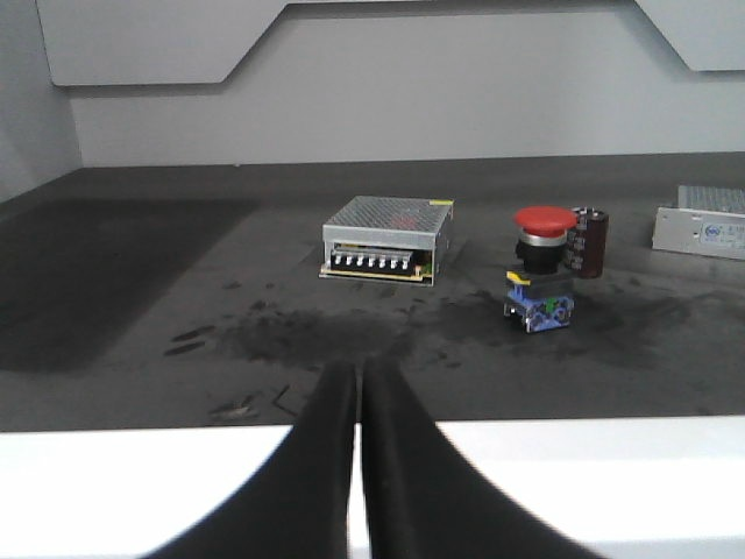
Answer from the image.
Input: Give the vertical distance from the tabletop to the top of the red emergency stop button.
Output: Approximately 7.7 centimetres.
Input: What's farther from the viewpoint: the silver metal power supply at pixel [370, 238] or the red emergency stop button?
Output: The silver metal power supply.
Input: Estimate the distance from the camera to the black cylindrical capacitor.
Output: Approximately 46.1 centimetres.
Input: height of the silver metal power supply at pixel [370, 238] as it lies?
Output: Approximately 4.1 centimetres.
